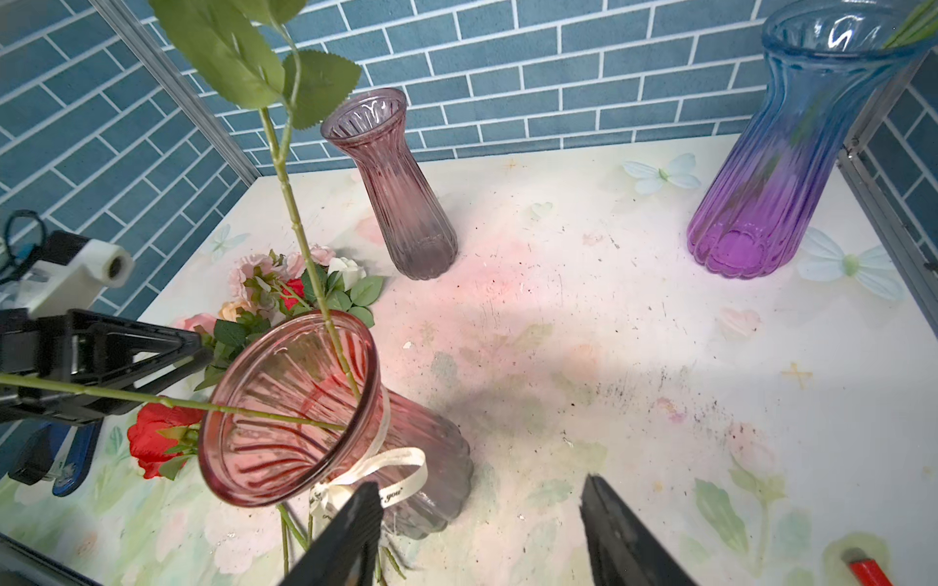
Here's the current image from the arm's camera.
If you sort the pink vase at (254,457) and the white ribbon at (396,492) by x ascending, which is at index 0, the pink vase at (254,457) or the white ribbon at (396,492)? The pink vase.
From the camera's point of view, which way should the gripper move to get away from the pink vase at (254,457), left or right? Right.
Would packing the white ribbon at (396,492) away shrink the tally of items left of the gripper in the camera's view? Yes.
